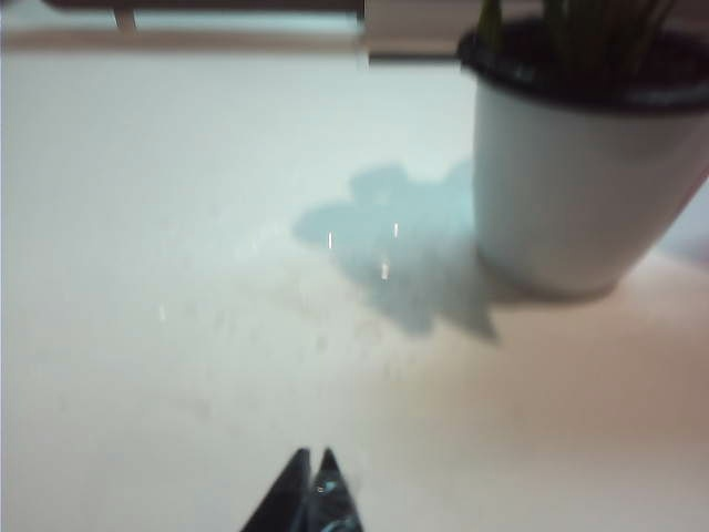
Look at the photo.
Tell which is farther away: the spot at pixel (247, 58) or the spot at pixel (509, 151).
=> the spot at pixel (247, 58)
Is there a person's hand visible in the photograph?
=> No, there is not.
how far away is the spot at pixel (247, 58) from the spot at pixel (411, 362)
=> 48.2 cm
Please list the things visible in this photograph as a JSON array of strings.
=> ["white pot with a dark rim", "green plant", "white surface", "shadow", "dark gripper tips"]
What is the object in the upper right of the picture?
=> A potted plant.
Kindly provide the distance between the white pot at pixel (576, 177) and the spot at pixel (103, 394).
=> 23.7 cm
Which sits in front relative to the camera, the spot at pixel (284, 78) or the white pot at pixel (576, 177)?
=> the white pot at pixel (576, 177)
